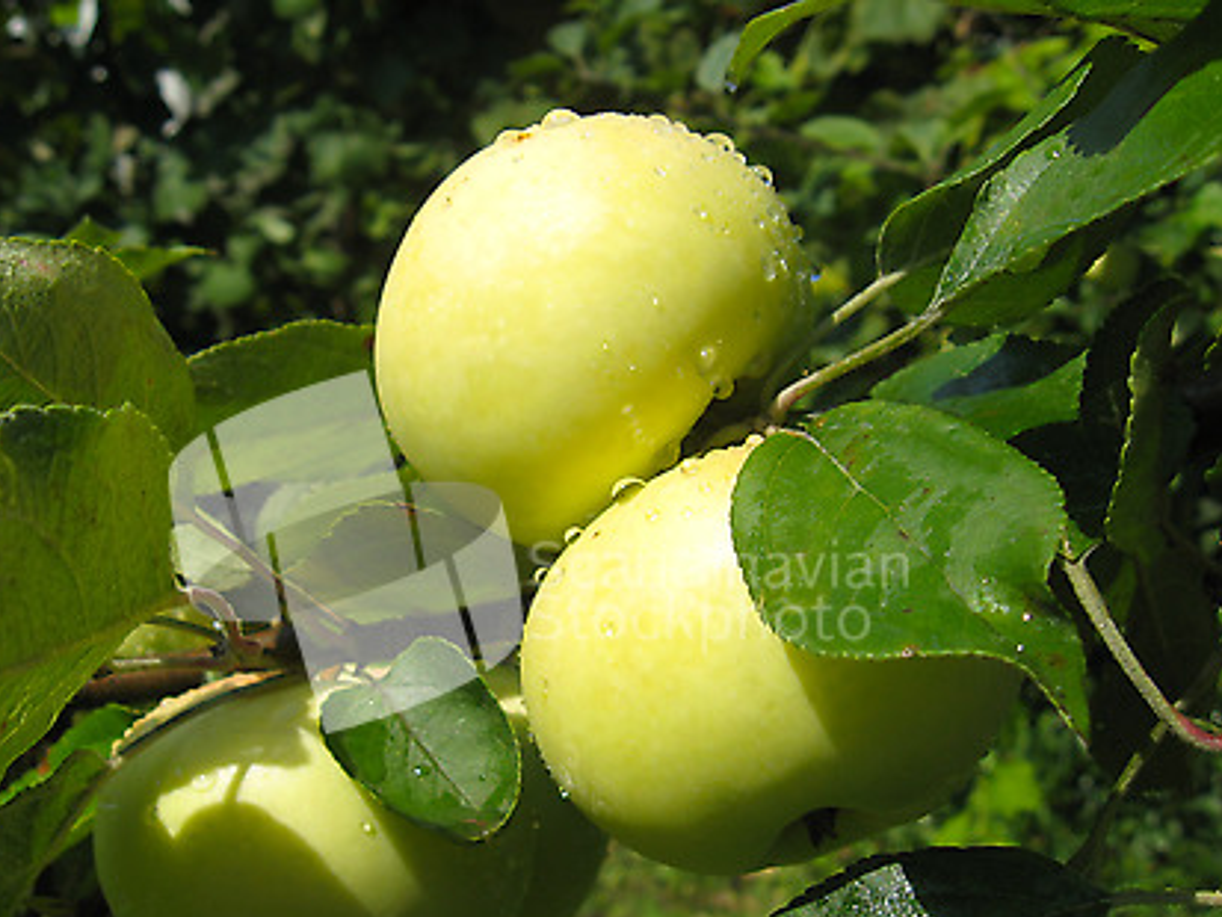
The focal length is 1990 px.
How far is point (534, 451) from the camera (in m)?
0.296
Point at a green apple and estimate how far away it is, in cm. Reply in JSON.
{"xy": [729, 699], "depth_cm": 27.5}
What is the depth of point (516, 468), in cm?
30.0
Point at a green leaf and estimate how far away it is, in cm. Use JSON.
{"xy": [22, 610], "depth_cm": 25.7}
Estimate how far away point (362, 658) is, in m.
0.350
